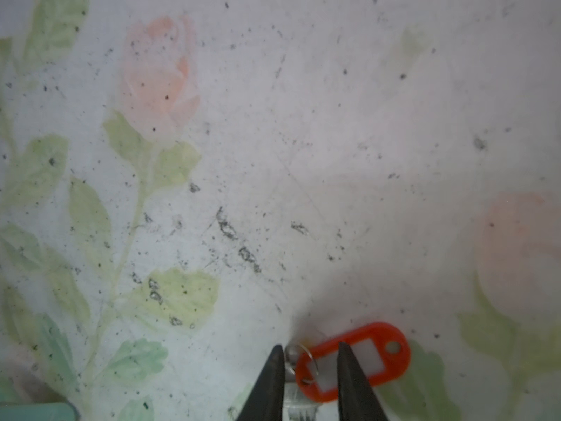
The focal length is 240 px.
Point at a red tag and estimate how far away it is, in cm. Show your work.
Position in the image: (378, 342)
Endpoints: (297, 383), (407, 342)
Apparent size = sqrt((407 - 297)^2 + (383 - 342)^2) = 117 px
Actual size: about 5.0 cm
Depth = focal length * actual size / apparent size = 240 * 5.0 / 117 = 10.3 cm
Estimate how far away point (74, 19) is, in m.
0.110
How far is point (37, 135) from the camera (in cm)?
12.2
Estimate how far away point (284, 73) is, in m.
0.091
